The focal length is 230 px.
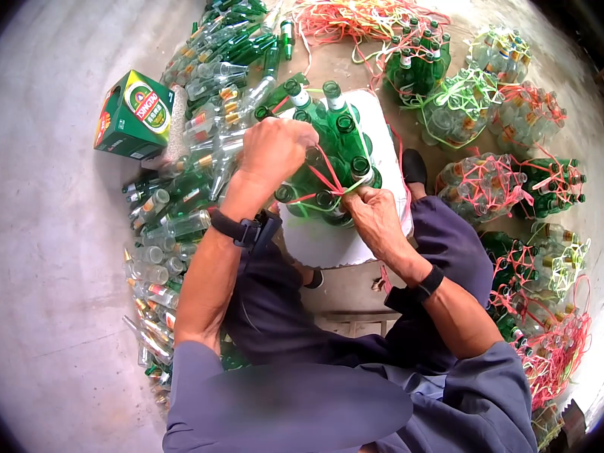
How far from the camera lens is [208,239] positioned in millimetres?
276

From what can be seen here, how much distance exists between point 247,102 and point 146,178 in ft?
1.898

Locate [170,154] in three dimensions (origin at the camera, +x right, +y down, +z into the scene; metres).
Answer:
(-0.560, -0.309, 0.845)

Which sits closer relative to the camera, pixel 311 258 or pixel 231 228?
pixel 231 228

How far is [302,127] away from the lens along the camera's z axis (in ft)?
0.953

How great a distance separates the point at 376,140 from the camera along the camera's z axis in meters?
0.538

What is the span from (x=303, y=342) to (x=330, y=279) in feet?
1.387

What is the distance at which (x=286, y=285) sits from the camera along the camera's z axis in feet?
1.620

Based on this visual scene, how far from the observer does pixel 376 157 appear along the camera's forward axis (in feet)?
1.768

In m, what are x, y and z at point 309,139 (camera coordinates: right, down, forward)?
(0.011, -0.131, 0.335)

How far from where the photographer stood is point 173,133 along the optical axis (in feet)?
2.799

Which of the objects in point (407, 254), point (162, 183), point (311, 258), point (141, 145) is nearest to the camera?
point (407, 254)

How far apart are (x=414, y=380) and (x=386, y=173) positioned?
461mm

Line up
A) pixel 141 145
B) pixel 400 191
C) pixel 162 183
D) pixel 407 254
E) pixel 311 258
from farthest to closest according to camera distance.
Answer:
1. pixel 162 183
2. pixel 141 145
3. pixel 311 258
4. pixel 400 191
5. pixel 407 254

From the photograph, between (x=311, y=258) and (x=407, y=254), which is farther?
(x=311, y=258)

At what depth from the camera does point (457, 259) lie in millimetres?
296

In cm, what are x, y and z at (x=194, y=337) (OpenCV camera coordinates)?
(-14.1, 14.6, 25.9)

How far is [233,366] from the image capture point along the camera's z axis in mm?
774

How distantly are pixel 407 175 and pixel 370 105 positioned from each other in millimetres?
246

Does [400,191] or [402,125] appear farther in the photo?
[402,125]

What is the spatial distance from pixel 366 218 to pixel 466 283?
7.03 inches

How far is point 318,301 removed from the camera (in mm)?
819

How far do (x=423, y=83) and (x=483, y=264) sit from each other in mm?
601
